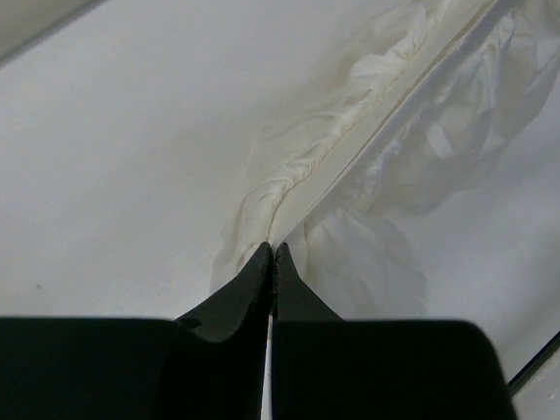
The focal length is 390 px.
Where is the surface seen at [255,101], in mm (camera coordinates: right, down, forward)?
(-31, -139, 493)

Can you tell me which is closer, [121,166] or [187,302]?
[187,302]

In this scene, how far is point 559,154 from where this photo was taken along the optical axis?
1.537 feet

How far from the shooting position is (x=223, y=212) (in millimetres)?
461

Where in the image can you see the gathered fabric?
[367, 124]

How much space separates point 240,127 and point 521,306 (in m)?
0.392

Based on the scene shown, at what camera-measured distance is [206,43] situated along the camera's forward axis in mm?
515

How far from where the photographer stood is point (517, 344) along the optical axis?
1.373 feet

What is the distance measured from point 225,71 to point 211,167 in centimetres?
13.4

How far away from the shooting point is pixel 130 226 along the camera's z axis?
0.460 metres

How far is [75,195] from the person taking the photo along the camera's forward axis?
470 mm

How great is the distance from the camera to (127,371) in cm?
3.2

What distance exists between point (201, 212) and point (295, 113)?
0.556 feet

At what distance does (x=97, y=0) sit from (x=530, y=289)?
67.2 cm

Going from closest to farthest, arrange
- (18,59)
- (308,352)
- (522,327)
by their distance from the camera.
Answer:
1. (308,352)
2. (522,327)
3. (18,59)

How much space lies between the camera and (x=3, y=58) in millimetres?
517

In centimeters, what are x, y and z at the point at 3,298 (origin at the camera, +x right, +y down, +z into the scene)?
(-31.6, 10.1, 44.4)

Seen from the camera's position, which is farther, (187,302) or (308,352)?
(187,302)
